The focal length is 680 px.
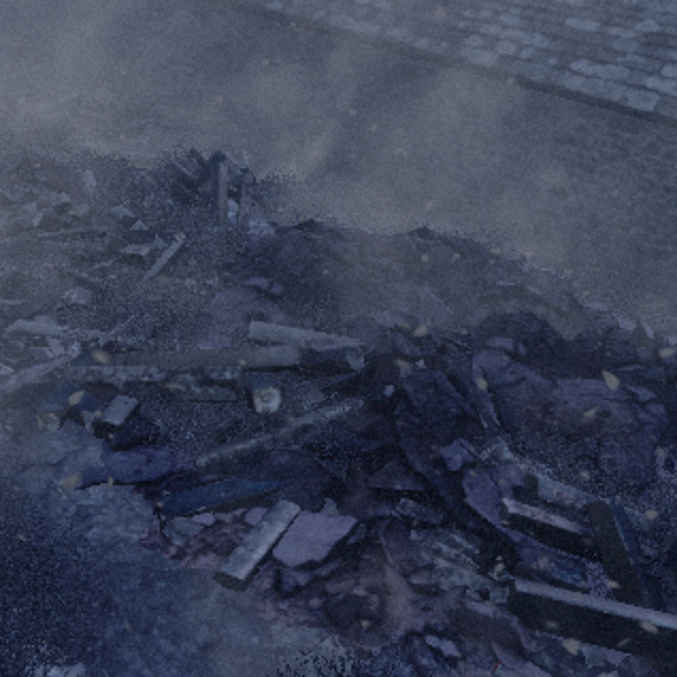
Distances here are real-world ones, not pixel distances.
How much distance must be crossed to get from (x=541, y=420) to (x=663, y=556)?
1792 millimetres

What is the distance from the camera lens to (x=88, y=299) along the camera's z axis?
275 inches

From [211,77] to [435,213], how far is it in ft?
21.2

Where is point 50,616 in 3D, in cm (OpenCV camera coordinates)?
(-171, 162, 418)

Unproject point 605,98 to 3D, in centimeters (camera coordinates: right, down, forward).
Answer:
(398, -361, 993)

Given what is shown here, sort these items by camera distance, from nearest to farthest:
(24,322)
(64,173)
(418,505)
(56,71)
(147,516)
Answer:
(147,516) < (418,505) < (24,322) < (64,173) < (56,71)

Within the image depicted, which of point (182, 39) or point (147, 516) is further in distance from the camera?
point (182, 39)

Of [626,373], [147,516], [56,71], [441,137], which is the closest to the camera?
[147,516]

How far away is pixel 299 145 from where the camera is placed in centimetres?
1405

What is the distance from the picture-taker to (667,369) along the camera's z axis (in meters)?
7.44

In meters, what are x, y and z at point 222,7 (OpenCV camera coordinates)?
(-2.55, -7.30, 14.27)

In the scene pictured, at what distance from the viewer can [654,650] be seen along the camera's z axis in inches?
182

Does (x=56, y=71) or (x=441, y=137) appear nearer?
(x=441, y=137)

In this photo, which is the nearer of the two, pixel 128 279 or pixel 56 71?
pixel 128 279

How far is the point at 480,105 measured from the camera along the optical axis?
447 inches

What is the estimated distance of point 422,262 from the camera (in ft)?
29.4

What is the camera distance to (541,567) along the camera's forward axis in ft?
16.4

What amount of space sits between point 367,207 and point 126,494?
25.5 ft

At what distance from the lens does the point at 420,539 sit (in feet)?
17.4

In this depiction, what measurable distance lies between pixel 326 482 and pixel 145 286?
3369mm

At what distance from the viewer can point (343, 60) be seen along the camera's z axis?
41.8 feet

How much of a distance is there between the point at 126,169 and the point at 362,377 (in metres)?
7.17

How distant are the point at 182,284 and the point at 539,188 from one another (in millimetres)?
6339
